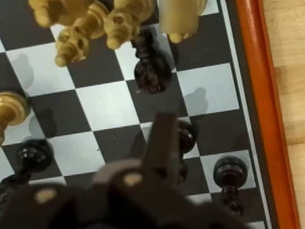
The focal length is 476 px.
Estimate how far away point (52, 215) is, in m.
0.099
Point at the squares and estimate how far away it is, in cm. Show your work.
Pixel: (108, 108)
Endpoints: (83, 110), (132, 101)
Size in the image = √((132 - 83)² + (110 - 101)²) = 50 px
Physical size ≈ 4.0 cm
Depth = focal length · physical size / size in the image = 476 · 4.0 / 50 = 38.1 cm
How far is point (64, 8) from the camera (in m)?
0.209
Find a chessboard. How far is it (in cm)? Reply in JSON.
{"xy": [254, 26], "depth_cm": 33.4}
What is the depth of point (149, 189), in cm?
11.0
